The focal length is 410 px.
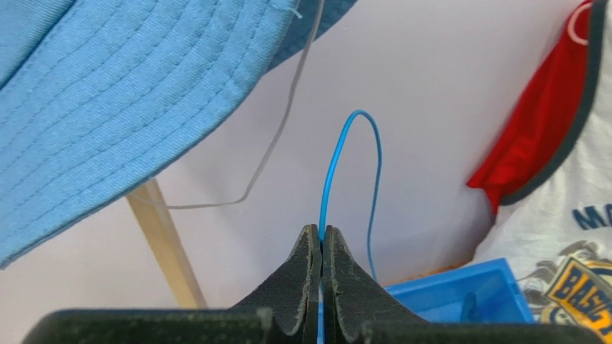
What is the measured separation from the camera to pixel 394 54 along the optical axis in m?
0.39

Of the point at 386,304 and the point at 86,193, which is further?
the point at 86,193

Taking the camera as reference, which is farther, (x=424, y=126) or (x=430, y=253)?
(x=430, y=253)

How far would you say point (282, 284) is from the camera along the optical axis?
0.09m

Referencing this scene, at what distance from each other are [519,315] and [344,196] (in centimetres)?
22.9

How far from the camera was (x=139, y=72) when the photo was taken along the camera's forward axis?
0.11m

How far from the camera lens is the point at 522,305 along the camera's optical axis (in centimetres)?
41.1

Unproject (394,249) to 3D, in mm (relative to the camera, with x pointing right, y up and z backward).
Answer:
(128, -112, -578)

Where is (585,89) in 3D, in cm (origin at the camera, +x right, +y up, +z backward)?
(28.0, 8.3, -39.4)

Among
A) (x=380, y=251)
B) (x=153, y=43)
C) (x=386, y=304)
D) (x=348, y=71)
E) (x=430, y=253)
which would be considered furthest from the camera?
(x=430, y=253)

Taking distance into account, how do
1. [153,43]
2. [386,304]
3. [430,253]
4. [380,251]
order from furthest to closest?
[430,253], [380,251], [153,43], [386,304]

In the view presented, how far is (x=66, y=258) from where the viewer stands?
433 millimetres

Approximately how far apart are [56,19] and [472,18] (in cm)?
36.6

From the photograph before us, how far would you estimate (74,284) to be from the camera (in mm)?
459

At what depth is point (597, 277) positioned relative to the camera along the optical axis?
426 millimetres

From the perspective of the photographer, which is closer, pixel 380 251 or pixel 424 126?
pixel 424 126

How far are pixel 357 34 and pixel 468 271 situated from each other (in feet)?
0.91

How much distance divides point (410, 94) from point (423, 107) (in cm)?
2.6

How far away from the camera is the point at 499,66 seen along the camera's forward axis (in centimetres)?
42.7

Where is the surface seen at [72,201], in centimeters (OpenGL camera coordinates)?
(-6.4, -0.8, -11.3)

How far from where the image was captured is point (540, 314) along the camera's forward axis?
448 mm

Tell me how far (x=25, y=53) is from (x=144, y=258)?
0.38m

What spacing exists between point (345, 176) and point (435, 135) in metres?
0.11
